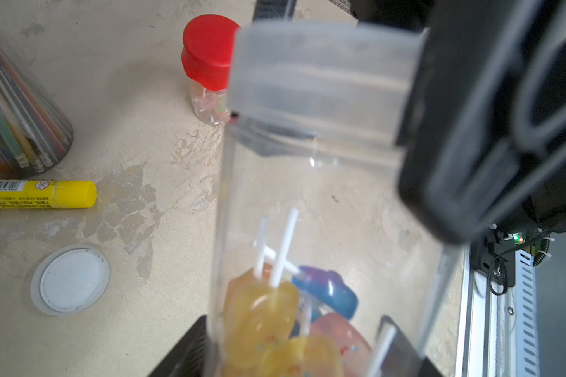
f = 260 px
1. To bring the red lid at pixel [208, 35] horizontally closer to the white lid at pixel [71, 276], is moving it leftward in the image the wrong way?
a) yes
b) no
b
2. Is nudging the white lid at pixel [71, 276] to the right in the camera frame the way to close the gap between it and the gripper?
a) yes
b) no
a
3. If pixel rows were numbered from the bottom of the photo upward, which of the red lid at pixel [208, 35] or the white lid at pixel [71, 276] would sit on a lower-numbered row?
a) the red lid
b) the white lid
b
